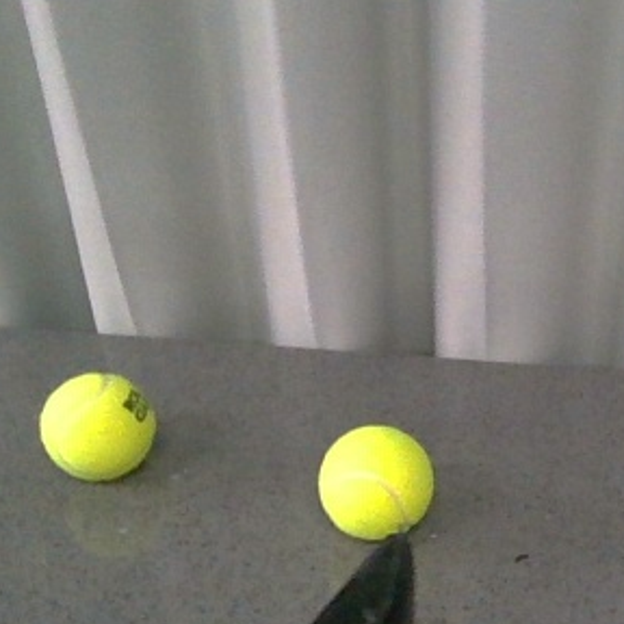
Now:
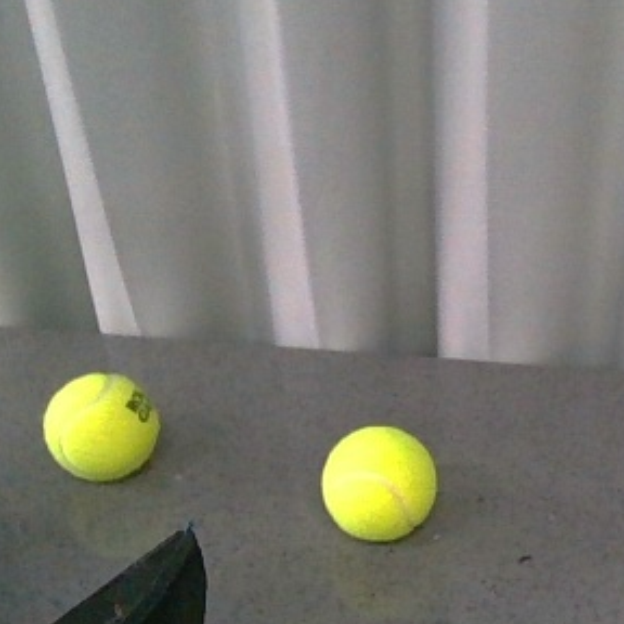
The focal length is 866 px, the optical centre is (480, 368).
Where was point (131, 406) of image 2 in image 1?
[127, 405]
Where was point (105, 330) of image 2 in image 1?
[101, 330]
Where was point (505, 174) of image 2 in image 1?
[502, 174]
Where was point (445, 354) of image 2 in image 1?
[442, 353]
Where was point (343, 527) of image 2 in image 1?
[340, 526]
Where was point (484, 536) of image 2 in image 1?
[481, 535]
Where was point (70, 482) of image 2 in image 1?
[67, 481]
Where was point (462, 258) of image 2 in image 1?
[459, 258]
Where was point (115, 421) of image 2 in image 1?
[112, 420]
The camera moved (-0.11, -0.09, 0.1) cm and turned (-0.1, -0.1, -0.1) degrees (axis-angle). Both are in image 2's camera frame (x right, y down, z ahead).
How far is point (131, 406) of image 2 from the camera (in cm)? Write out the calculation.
Match in image 1: (127, 405)
Lens distortion: small
Without the rotation = (127, 405) rotated by (0.1, 0.1, 0.1) degrees = (129, 403)
Disparity in y = 403 - 406 = -3 px, too small to triangulate
Depth by eye ≈ 55.0 cm
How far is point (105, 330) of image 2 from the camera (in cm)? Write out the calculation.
Match in image 1: (101, 330)
Lens distortion: small
Without the rotation = (101, 330) rotated by (0.1, 0.1, 0.1) degrees = (103, 328)
Disparity in x = 103 - 105 = -2 px, too small to triangulate
Depth by eye ≈ 74.2 cm
